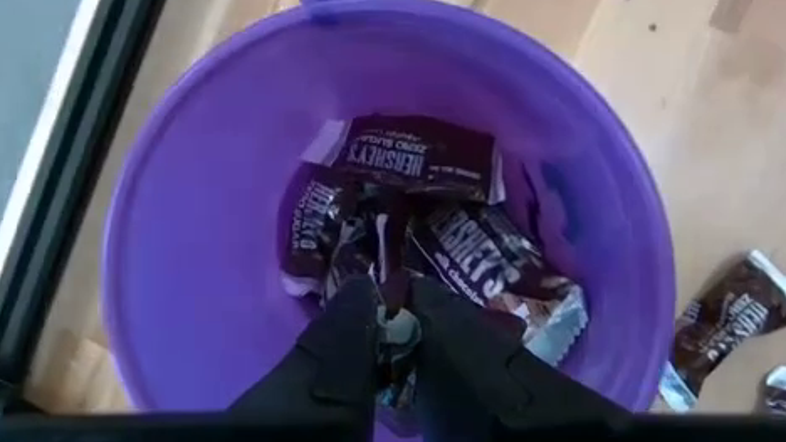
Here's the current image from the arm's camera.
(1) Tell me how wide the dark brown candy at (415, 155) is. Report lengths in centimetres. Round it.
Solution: roughly 3 cm
